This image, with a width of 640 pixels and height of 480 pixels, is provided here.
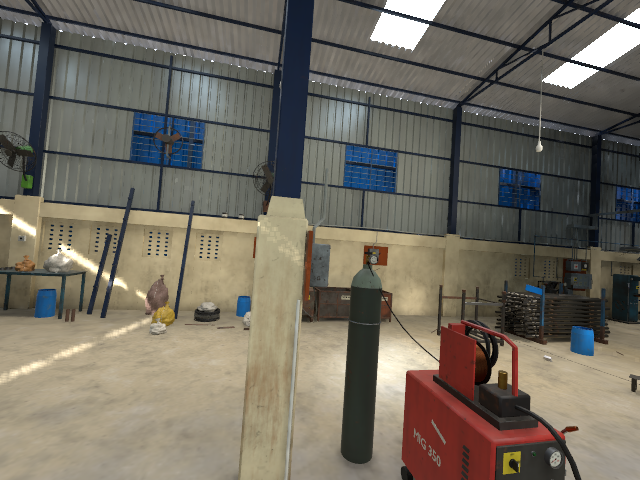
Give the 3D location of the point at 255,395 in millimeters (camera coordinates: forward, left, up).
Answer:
(1594, 358, -864)

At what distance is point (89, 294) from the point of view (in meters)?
5.62

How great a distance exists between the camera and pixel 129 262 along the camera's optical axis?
5.79 meters

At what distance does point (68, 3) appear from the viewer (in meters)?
5.25

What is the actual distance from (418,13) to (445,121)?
2974 mm

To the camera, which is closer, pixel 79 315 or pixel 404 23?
pixel 79 315

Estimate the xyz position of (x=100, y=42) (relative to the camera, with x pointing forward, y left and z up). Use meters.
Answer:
(5.833, 4.461, 4.014)

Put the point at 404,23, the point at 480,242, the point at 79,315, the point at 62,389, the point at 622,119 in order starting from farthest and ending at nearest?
the point at 622,119
the point at 480,242
the point at 404,23
the point at 79,315
the point at 62,389

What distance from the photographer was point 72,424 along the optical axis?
2174 mm

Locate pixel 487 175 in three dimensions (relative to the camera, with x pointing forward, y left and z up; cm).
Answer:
(783.5, -457.2, 176.1)

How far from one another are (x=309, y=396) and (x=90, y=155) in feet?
20.34

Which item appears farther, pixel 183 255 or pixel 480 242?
pixel 480 242

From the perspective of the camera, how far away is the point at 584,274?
8142mm

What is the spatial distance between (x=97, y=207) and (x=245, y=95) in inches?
151.30

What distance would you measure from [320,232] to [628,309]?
891.1 centimetres

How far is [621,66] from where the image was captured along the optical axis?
6307 mm

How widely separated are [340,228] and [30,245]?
6.03 meters

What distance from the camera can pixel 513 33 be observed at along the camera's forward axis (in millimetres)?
5621

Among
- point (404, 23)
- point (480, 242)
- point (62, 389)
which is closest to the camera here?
point (62, 389)

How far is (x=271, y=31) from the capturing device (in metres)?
5.62

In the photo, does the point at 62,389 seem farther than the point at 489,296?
No

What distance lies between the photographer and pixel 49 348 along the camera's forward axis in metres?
3.57

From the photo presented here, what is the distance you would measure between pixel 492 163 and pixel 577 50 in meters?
2.74
